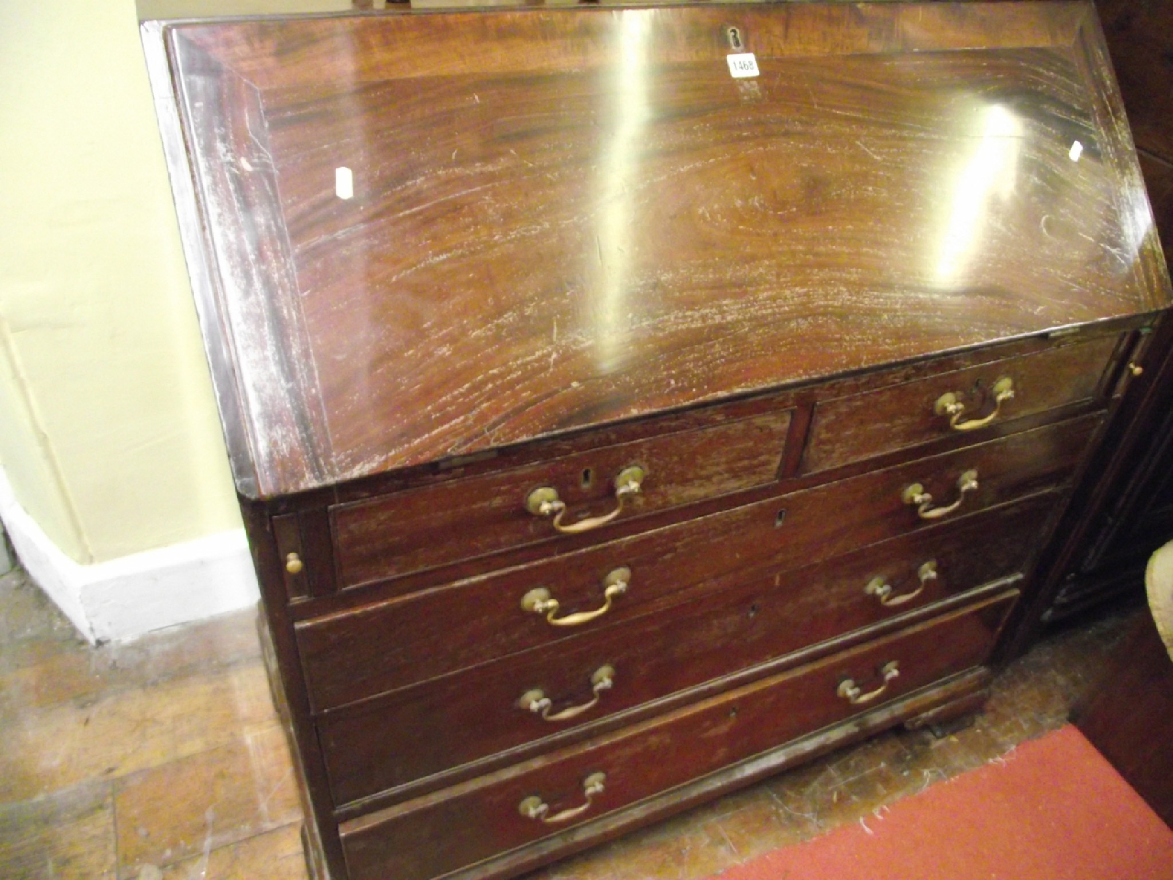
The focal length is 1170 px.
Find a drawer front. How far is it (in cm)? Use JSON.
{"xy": [661, 567], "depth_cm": 121.2}
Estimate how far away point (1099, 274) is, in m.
1.278
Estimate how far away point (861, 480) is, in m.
1.271
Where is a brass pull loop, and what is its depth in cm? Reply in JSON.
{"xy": [558, 506], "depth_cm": 107.8}
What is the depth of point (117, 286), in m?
1.467
